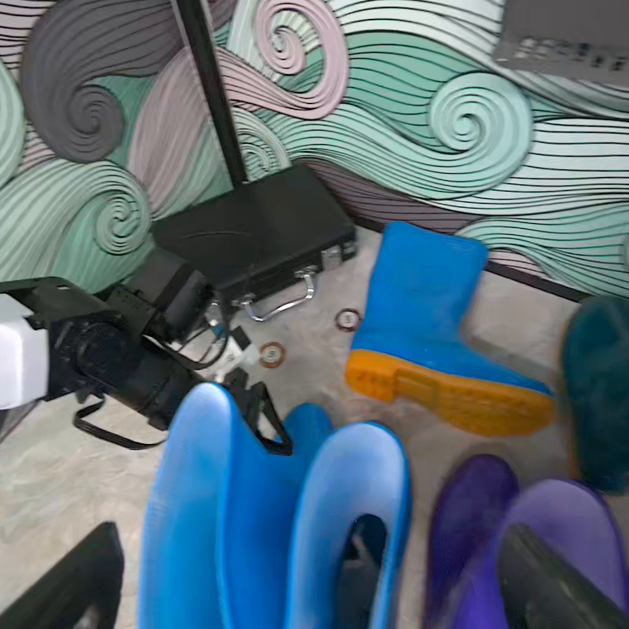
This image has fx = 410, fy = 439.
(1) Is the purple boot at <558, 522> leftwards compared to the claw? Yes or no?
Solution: no
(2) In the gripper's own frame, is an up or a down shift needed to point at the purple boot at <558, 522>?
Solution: down
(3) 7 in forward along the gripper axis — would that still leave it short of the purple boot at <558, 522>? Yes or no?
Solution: no
